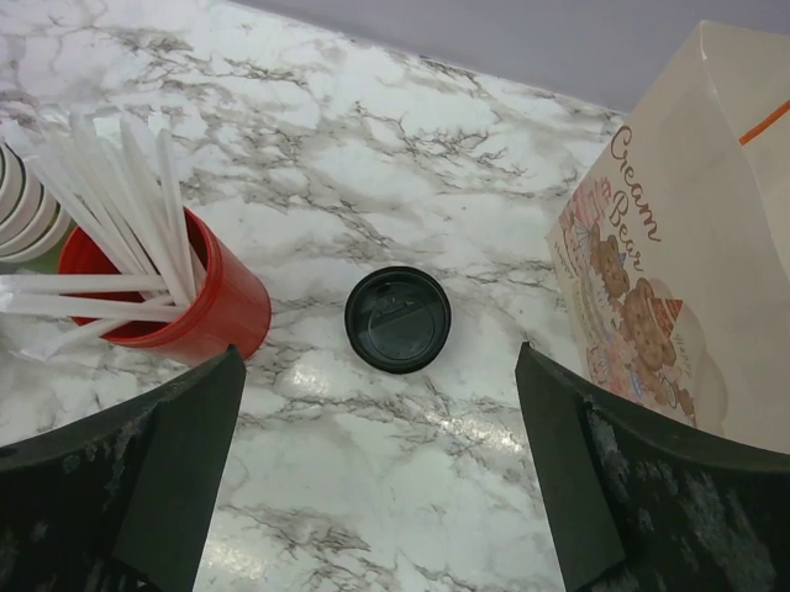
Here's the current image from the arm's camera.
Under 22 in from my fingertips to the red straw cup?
yes
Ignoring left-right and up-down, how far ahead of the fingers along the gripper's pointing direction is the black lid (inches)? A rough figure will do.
7 in
